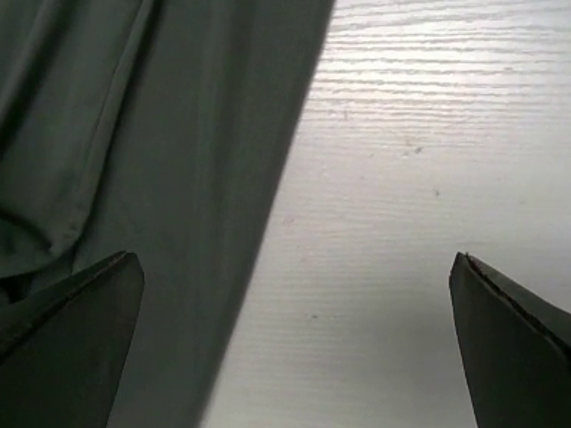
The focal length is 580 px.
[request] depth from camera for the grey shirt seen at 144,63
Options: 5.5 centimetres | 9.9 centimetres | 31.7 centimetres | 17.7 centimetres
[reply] 31.7 centimetres
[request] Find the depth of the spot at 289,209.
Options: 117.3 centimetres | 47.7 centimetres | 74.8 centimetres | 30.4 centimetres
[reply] 30.4 centimetres
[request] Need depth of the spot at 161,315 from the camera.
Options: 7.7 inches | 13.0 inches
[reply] 13.0 inches
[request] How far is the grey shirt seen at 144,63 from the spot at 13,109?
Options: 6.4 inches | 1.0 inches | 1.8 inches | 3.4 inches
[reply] 3.4 inches
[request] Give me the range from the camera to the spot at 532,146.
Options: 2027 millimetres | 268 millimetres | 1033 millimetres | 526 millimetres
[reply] 268 millimetres
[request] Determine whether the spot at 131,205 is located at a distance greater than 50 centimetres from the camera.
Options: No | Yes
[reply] No
